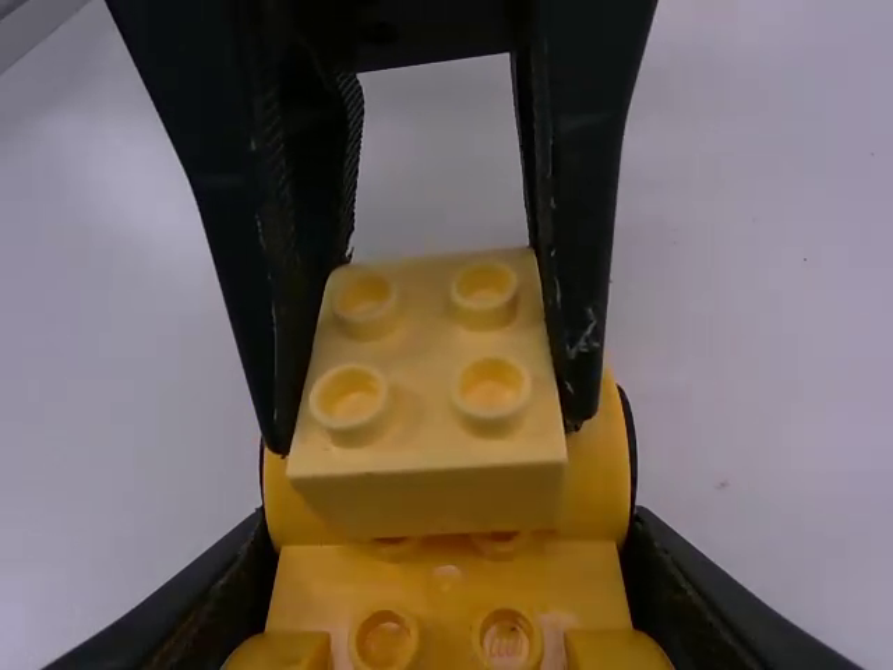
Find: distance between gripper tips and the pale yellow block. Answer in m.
0.039 m
